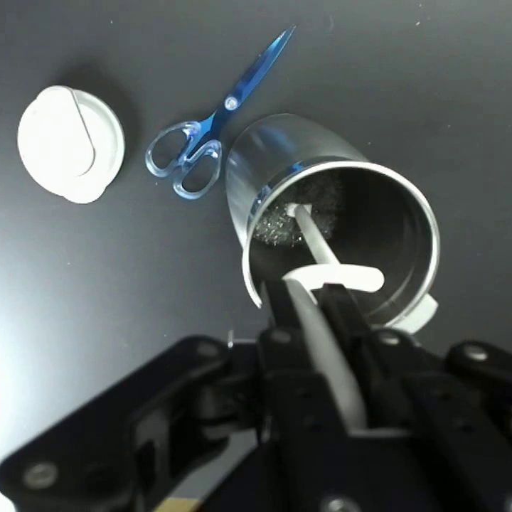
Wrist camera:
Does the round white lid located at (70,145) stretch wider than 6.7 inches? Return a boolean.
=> False
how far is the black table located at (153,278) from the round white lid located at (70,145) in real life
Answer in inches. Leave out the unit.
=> 5.5
